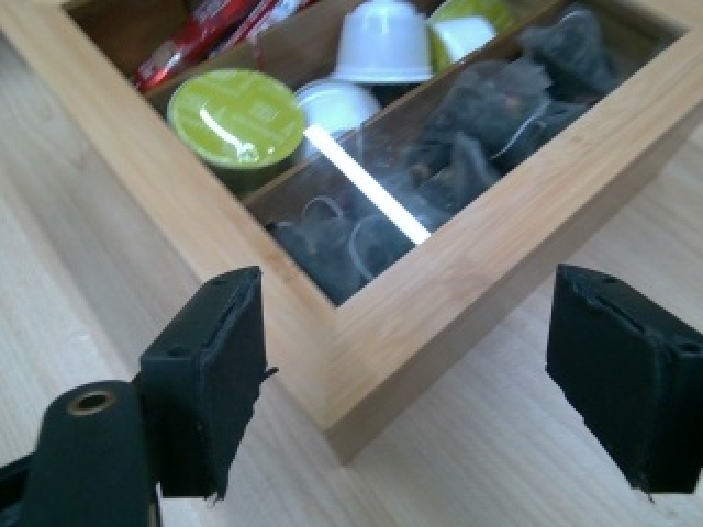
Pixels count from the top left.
* **estimated depth of point column 572, row 326:** 8.7 centimeters
* **more remote of point column 455, row 185 and point column 567, row 299:** point column 455, row 185
* **distance camera to point column 218, row 242:** 14.7 centimeters
